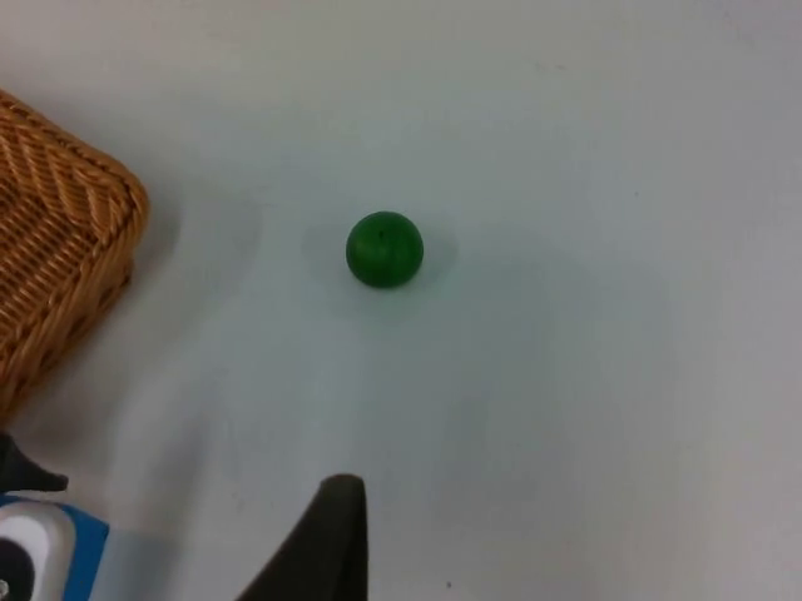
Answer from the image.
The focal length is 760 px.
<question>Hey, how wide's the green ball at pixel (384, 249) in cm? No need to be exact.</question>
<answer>4</answer>
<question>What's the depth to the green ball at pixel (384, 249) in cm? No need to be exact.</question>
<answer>42</answer>
